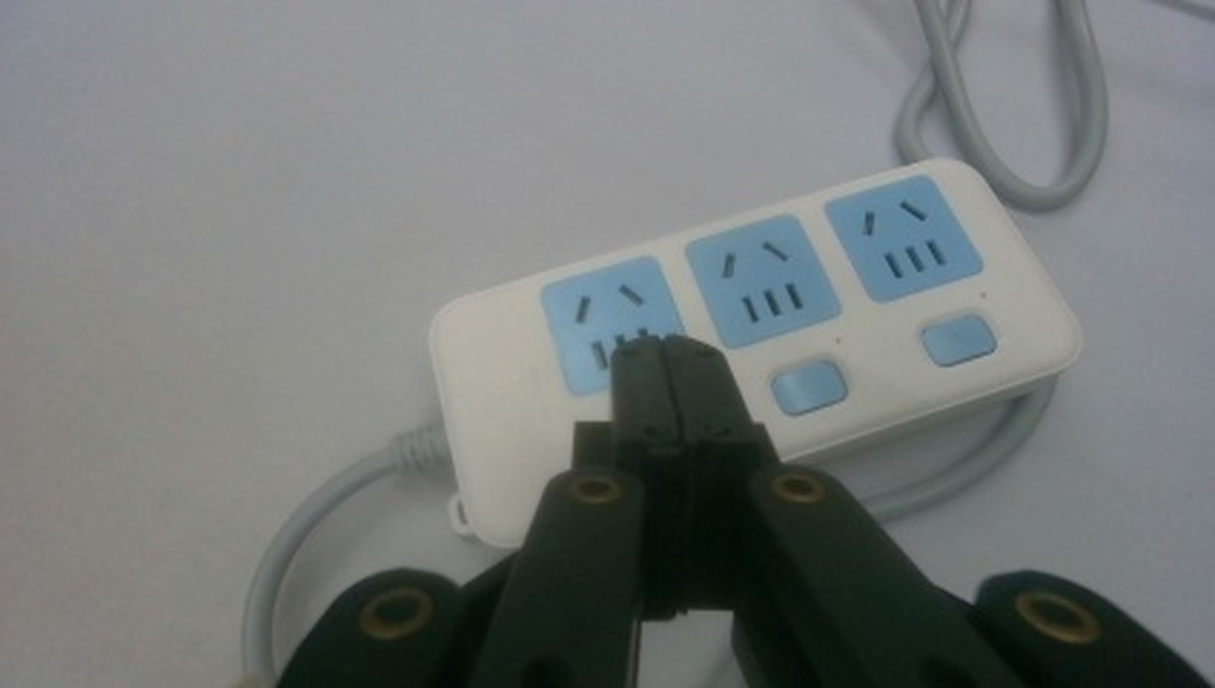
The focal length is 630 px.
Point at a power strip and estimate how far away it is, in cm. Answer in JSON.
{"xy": [872, 296], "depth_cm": 16.6}
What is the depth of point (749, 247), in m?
0.17
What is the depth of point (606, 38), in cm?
24.6
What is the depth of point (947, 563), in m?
0.17
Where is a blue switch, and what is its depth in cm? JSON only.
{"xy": [958, 339], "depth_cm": 16.0}
